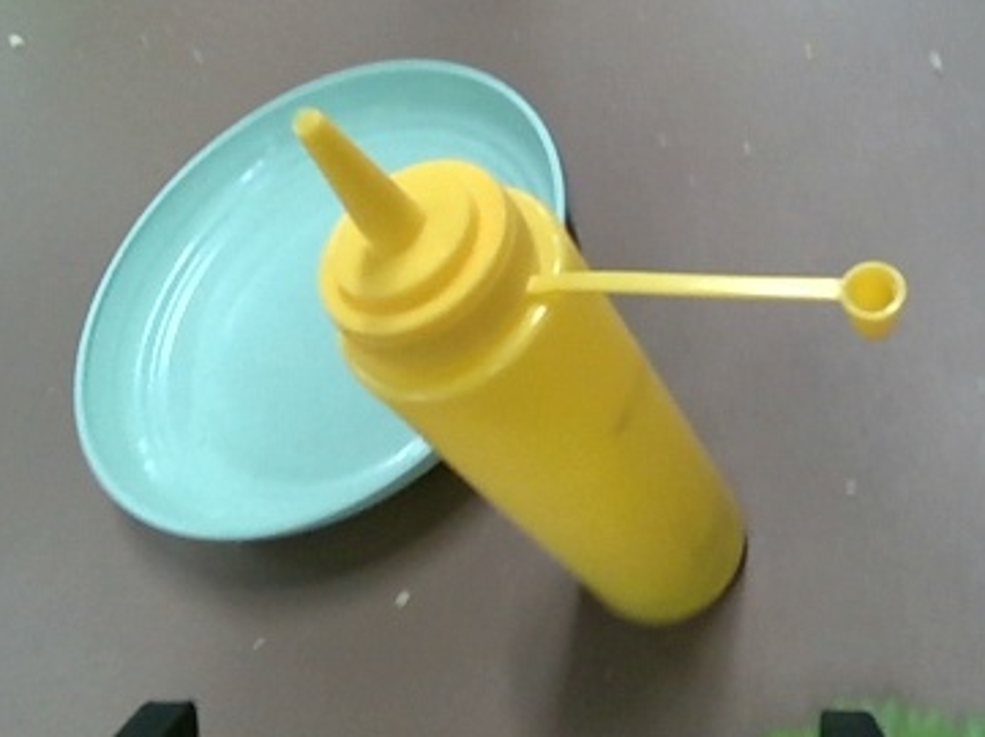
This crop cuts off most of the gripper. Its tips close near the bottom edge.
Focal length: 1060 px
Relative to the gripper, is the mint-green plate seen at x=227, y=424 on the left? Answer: Yes
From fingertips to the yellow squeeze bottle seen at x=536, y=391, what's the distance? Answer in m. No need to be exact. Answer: About 0.06 metres.
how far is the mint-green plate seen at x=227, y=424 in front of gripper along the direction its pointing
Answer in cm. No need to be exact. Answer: 22 centimetres in the pointing direction.
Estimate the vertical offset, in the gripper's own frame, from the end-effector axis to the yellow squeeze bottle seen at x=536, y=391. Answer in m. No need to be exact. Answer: Shift 0.05 metres up.
